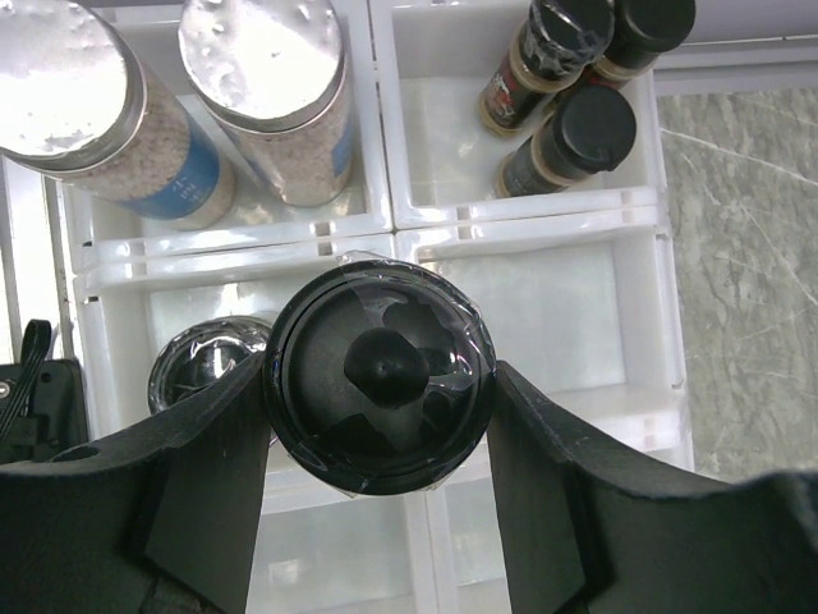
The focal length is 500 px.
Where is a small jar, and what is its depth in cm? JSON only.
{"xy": [92, 120], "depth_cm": 16.6}
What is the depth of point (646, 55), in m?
0.24
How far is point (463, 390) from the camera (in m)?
0.13
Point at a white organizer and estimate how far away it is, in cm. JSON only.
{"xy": [97, 224], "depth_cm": 27.2}
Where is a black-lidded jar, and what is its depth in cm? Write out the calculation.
Position in the image: (586, 140)
Edge pixels: (542, 126), (589, 175)
Size in pixels = √((589 − 542)² + (175 − 126)²) = 68 px
Actual size ≈ 3.3 cm
Distance = focal length × actual size ÷ size in pixels = 500 × 3.3 ÷ 68 = 24.3 cm
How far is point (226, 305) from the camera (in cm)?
31.7
